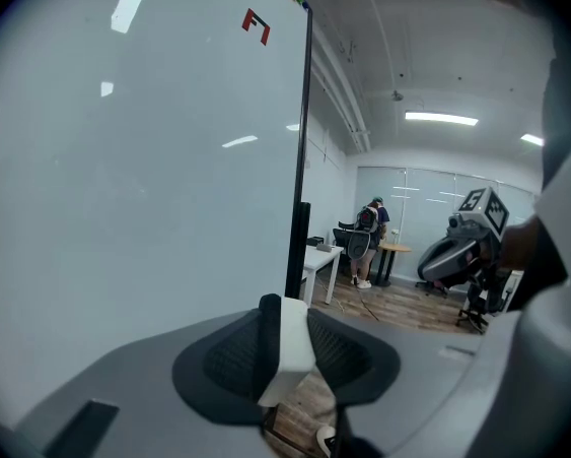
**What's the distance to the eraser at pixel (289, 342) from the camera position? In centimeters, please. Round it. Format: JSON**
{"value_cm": 9}

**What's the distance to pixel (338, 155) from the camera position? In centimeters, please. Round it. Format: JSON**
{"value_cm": 288}

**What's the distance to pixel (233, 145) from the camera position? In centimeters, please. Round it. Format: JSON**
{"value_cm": 14}

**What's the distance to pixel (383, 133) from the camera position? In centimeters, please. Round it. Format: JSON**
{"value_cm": 282}

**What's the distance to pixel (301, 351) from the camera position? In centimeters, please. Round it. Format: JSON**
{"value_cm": 9}

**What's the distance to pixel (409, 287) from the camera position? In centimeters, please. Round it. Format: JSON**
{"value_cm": 236}

